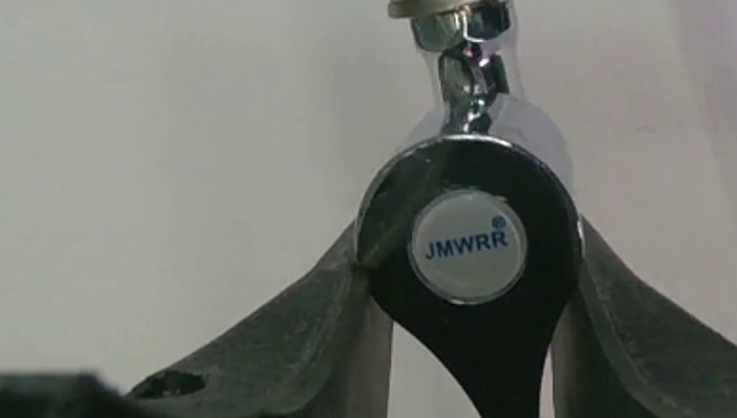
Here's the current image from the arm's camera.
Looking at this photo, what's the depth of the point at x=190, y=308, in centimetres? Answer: Its depth is about 40.0 centimetres.
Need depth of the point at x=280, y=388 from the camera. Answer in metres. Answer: It's about 0.077 metres away.
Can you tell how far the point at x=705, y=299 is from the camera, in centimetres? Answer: About 63.4 centimetres from the camera.
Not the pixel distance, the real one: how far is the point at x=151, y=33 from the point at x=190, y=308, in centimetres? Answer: Roughly 13.8 centimetres in a straight line.
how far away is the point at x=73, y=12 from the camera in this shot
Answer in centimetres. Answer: 40.0 centimetres, roughly.
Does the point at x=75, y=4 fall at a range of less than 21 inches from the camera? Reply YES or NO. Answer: YES
